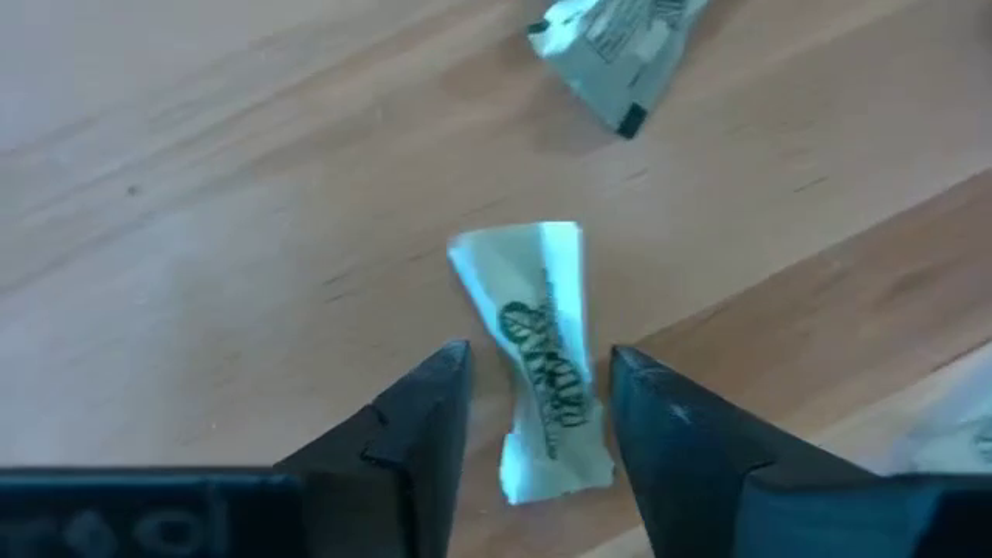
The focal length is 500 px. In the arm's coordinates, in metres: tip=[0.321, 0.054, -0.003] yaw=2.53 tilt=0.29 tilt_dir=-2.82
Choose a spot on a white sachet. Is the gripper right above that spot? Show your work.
White sachet: pixel (518, 262)
Where the gripper would land: (545, 372)
Gap right in the picture ≈ -0.006 m
Gap up in the picture ≈ 0.024 m
Picture right, in the arm's axes = (cos(yaw), sin(yaw)) = (cos(2.53), sin(2.53)) = (-0.819, 0.574)
Picture up, in the arm's axes = (-sin(yaw), cos(yaw)) = (-0.574, -0.819)
Move = gap right · picture right + gap up · picture up = -0.006 · (-0.819, 0.574) + 0.024 · (-0.574, -0.819) = (-0.009, -0.023) m
Target = tip + move = (0.321, 0.054) + (-0.009, -0.023) = (0.312, 0.031) m
Distance to move = √((-0.009)² + (-0.023)²) = 0.025 m
Lined up (within 0.02 m)? 0.025 ≥ 0.02, so no
